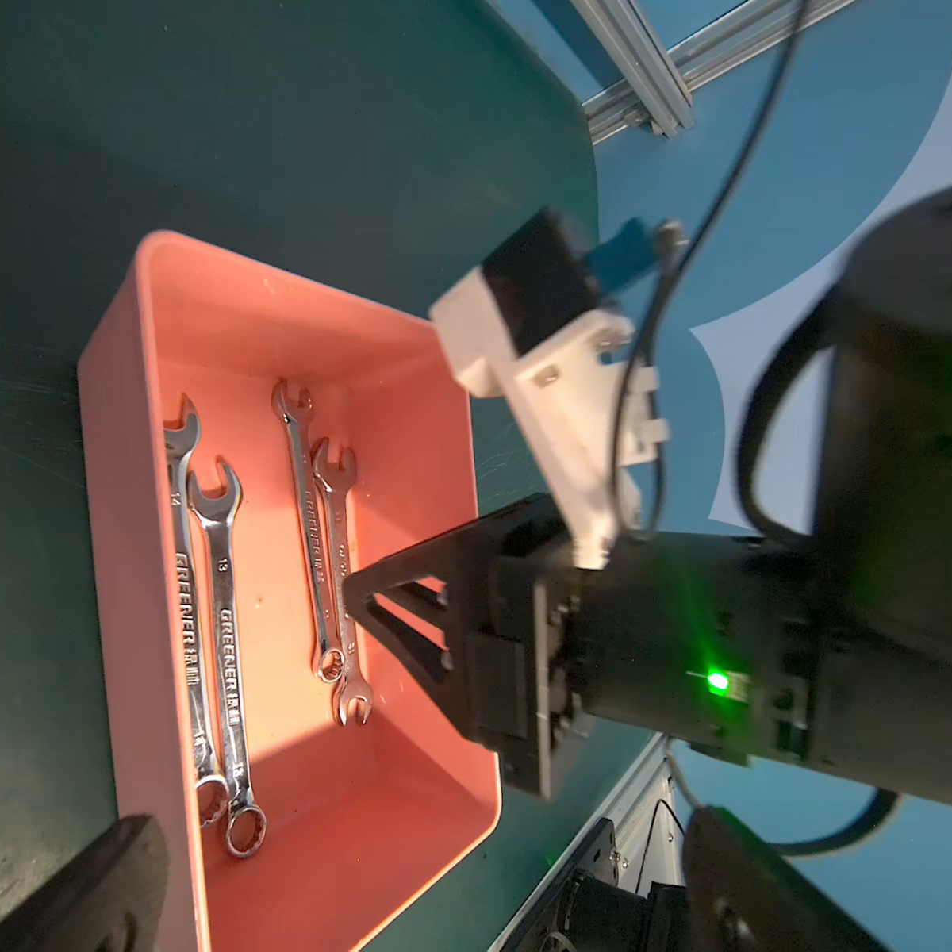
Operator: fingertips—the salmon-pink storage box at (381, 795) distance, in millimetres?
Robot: around 220 millimetres
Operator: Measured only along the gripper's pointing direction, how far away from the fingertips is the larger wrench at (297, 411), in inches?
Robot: around 8.1 inches
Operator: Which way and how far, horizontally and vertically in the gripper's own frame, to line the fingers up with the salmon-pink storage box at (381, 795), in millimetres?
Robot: left: 26 millimetres / down: 178 millimetres
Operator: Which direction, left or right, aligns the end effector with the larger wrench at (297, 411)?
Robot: left
